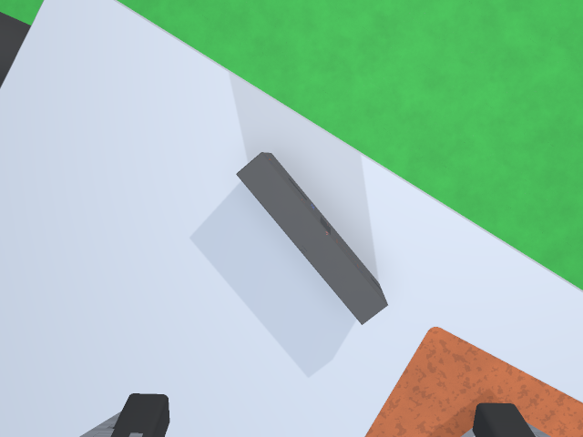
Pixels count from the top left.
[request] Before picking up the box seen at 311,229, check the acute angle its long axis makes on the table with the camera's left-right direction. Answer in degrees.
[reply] 50
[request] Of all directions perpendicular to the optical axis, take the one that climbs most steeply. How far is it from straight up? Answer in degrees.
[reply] 82
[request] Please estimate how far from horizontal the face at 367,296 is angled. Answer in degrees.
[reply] 0
